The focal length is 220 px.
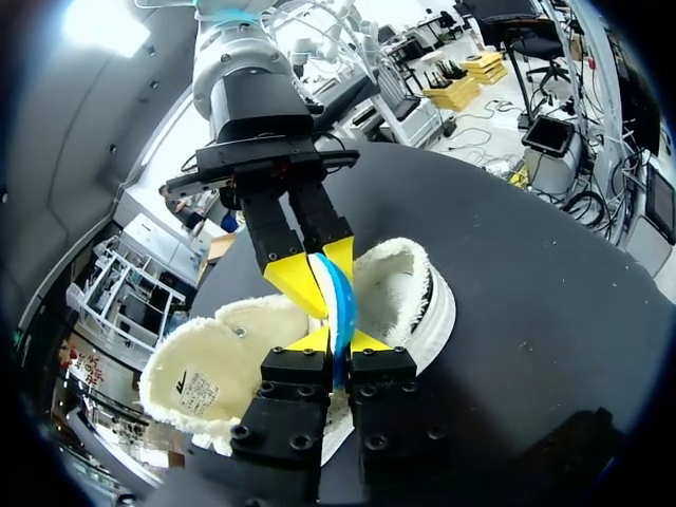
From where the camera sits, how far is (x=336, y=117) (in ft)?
3.434

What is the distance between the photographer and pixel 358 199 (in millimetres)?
285

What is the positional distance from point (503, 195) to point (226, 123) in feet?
0.687

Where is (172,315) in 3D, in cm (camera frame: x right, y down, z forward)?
(-244.9, 98.7, 248.5)

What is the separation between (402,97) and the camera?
1.497 m

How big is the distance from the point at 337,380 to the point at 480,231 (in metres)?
0.145

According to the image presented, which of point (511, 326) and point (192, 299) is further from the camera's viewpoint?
point (192, 299)

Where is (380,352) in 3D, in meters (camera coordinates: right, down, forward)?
(0.017, 0.044, 0.086)

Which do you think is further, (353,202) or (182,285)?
(182,285)

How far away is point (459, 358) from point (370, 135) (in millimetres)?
2072

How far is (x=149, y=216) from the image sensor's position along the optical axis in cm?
320.8

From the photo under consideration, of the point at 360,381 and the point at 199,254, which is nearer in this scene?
the point at 360,381

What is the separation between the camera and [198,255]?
11.472 ft

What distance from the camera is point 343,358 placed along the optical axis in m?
0.093

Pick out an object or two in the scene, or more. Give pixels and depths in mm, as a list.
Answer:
- blue insole (343, 308): 93 mm
- shoe (400, 277): 147 mm

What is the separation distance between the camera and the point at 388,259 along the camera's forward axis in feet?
0.479

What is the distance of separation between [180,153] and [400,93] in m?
4.419

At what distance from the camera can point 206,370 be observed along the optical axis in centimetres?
10.3
